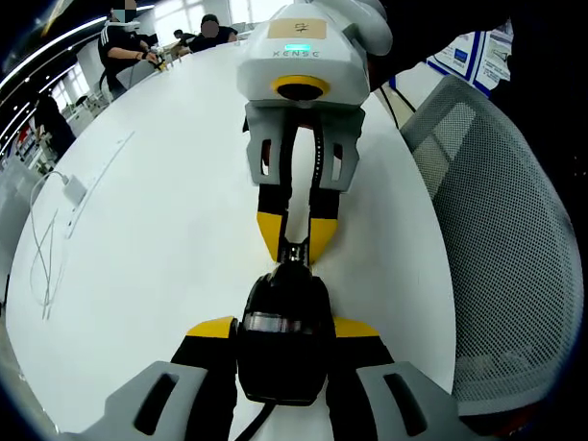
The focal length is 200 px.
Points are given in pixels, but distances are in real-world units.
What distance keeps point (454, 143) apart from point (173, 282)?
403mm

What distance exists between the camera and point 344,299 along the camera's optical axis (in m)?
0.170

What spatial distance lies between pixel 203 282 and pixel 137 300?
8.7 centimetres

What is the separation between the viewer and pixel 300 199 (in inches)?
8.94

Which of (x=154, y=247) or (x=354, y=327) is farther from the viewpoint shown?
(x=154, y=247)

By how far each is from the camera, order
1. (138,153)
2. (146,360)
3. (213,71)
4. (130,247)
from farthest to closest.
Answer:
(213,71) > (138,153) > (130,247) > (146,360)

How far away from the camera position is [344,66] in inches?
2.60

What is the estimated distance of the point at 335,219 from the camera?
158 millimetres

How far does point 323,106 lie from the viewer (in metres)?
0.124

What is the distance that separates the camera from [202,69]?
60.7cm

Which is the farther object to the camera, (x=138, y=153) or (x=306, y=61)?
(x=138, y=153)

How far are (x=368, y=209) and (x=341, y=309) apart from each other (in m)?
0.114

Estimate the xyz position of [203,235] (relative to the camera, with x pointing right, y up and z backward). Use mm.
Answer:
(-97, -16, -202)

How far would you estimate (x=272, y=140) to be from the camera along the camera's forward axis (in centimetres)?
14.4

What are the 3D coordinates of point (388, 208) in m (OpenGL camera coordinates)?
(0.110, 0.014, -0.219)

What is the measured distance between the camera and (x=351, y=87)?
3.24 inches

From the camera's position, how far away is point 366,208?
22.0cm

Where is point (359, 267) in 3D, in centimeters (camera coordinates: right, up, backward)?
(6.3, -4.5, -18.5)

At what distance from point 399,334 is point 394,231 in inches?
4.33

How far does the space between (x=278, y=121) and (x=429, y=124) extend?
0.278 meters

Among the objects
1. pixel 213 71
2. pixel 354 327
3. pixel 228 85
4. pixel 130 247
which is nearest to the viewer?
pixel 354 327

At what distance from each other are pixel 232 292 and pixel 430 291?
19.9 centimetres

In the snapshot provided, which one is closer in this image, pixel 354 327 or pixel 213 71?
pixel 354 327
